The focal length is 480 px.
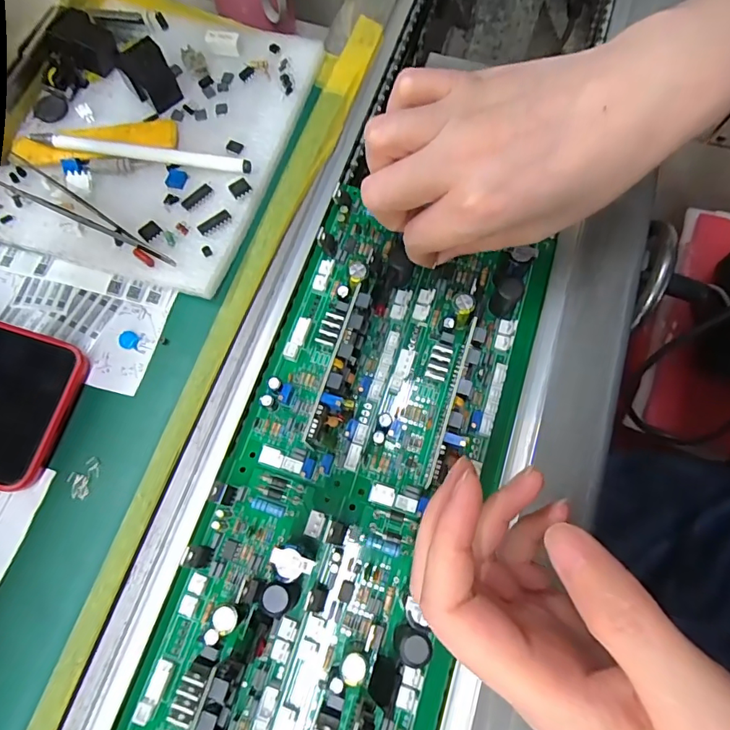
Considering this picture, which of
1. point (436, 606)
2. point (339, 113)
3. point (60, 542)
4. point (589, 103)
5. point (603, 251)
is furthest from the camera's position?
point (339, 113)

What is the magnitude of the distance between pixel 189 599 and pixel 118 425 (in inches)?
3.65

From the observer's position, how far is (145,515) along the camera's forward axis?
22.0 centimetres

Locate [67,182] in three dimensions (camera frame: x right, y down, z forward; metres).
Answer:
(-0.170, -0.104, 0.272)

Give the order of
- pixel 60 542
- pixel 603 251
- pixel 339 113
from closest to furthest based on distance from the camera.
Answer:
pixel 60 542
pixel 603 251
pixel 339 113

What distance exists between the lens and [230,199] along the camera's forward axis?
0.270m

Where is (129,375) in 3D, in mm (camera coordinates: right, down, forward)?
(-125, 6, 251)

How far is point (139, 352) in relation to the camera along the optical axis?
0.838ft

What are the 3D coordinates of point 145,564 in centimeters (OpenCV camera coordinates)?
(-10.3, 9.4, 22.0)

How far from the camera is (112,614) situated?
0.211m

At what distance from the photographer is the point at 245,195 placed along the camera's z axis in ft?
0.886

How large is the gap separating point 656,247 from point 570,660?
0.999ft

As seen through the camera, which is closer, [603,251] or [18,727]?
[18,727]

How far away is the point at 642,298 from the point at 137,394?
0.321m

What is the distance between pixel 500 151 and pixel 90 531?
247 millimetres

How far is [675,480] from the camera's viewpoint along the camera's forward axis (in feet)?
1.239

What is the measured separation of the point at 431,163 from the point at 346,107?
0.144 meters

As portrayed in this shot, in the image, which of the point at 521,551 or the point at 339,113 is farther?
the point at 339,113

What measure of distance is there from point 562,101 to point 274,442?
0.650 ft

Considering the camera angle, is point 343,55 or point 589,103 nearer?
point 589,103

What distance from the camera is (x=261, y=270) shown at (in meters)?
0.267

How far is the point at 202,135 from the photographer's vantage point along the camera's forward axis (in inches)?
11.38

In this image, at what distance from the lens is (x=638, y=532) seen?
1.102 feet
